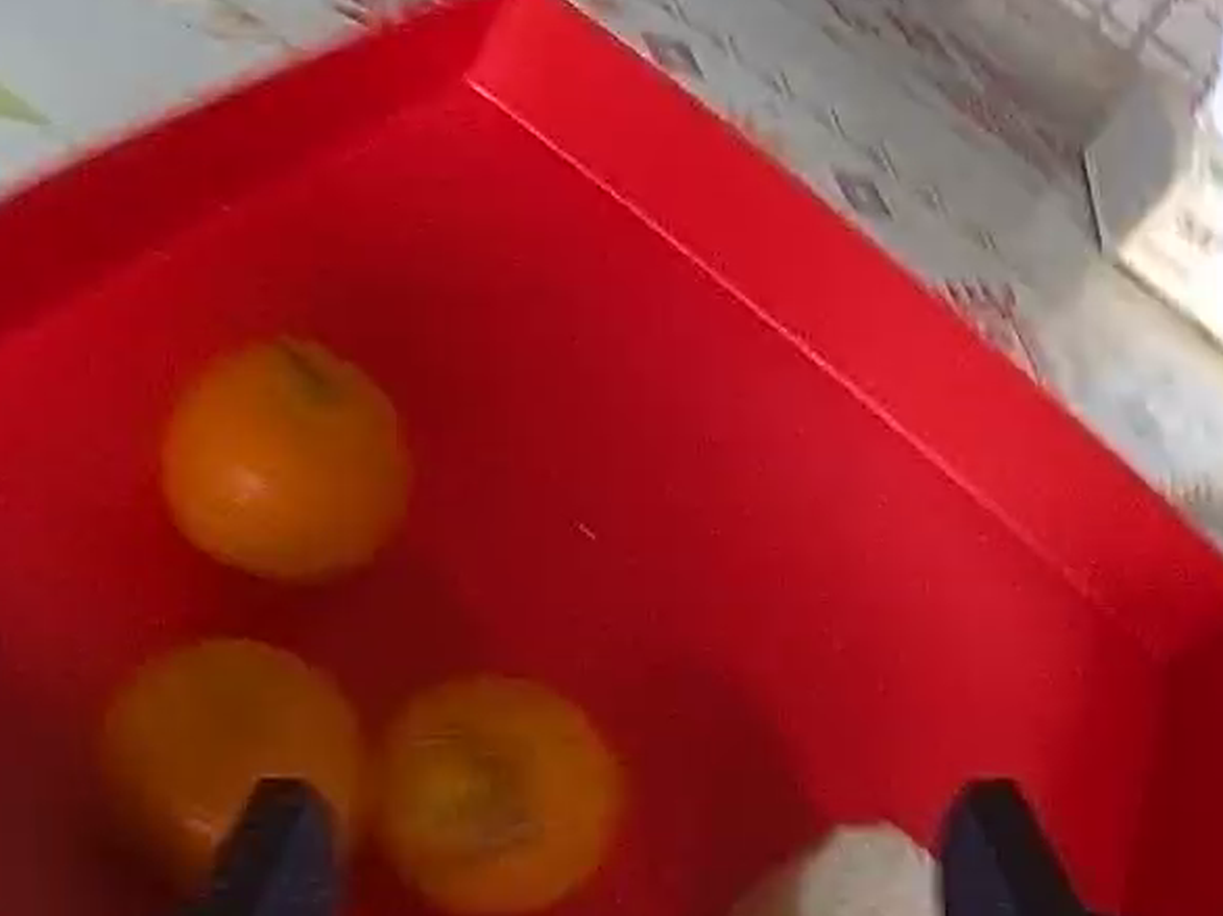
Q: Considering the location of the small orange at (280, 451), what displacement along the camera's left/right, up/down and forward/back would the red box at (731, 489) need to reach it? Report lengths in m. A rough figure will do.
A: 0.07 meters to the left, 0.01 meters up, 0.09 meters back
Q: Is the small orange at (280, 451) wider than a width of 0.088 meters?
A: no
